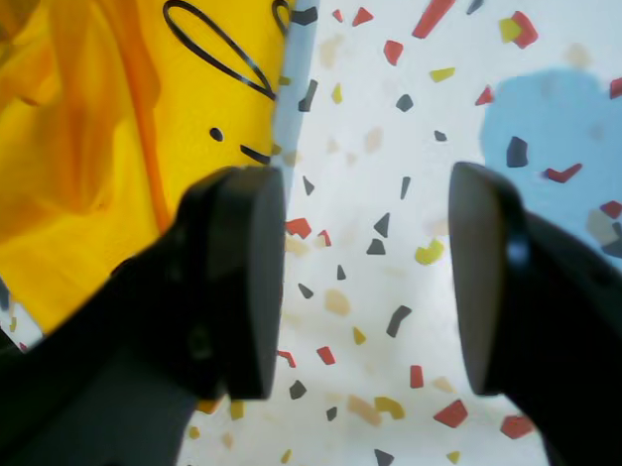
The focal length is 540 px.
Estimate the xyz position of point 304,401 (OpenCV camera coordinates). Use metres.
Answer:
(-0.002, 0.076, 0.250)

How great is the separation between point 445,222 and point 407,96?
49mm

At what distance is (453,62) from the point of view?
185 mm

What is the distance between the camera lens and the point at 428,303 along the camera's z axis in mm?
203

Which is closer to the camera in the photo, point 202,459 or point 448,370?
point 448,370

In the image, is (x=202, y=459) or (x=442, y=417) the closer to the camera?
(x=442, y=417)

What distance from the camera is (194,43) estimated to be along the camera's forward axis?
22.0 centimetres

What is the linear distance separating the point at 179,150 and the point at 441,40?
117 mm

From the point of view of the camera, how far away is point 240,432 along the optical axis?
0.921 feet

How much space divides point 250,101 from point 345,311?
0.311 feet

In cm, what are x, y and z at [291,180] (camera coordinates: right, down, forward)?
(-0.8, -2.3, 23.6)

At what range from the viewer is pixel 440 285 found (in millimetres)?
199

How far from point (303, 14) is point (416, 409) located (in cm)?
16.6

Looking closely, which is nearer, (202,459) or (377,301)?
(377,301)

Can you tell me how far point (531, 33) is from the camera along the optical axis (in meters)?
0.17

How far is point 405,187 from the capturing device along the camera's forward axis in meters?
0.20

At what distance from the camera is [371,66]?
206mm

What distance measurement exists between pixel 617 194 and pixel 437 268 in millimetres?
67

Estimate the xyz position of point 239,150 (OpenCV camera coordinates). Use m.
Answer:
(-0.029, -0.034, 0.228)

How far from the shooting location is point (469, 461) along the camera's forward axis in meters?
0.20

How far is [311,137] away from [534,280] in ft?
0.52
